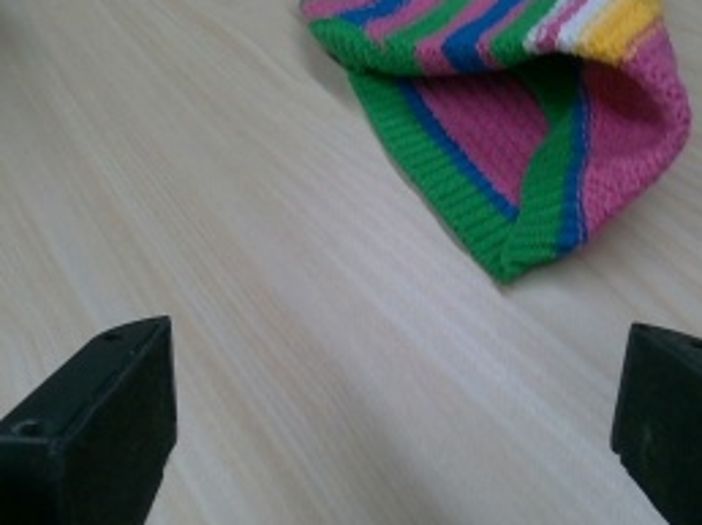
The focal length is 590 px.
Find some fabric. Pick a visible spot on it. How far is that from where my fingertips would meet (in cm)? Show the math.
Where the fingertips would meet: at (383, 341), depth ~ 11.2 cm
Fabric: at (518, 91), depth ~ 23.0 cm
Ahead = object depth - fingertip depth = 23.0 - 11.2 = 11.8 cm
Right of the fingertips ~ 6.2 cm
Down from the fingertips ~ -9.1 cm
Distance = sqrt(ahead**2 + right**2 + down**2) = sqrt(11.8**2 + 6.2**2 + (-9.1)**2) = 16.1 cm
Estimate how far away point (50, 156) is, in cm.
25.2
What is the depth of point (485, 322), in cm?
18.8
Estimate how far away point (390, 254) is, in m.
0.206
